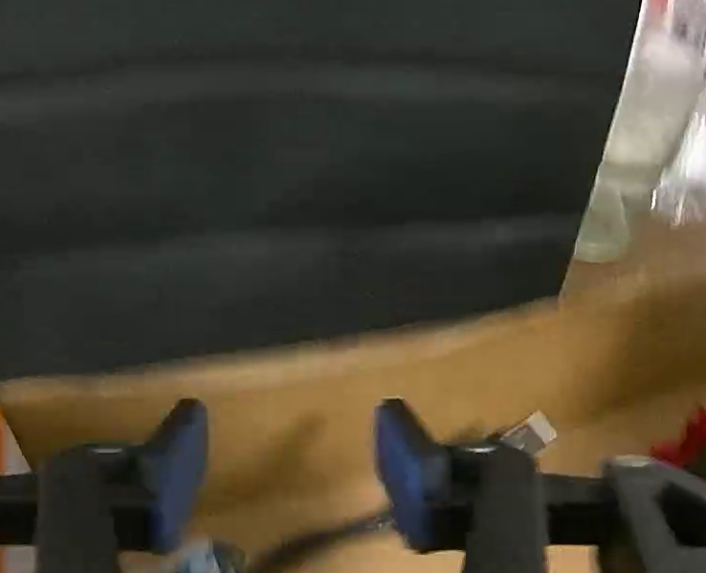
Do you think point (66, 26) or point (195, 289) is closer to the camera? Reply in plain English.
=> Closer: point (66, 26)
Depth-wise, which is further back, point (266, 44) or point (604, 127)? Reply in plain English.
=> Point (604, 127), it's more distant.
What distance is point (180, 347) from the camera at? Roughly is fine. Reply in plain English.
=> About 27 centimetres from the camera.
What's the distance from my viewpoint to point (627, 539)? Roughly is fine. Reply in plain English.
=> 8 centimetres or so.
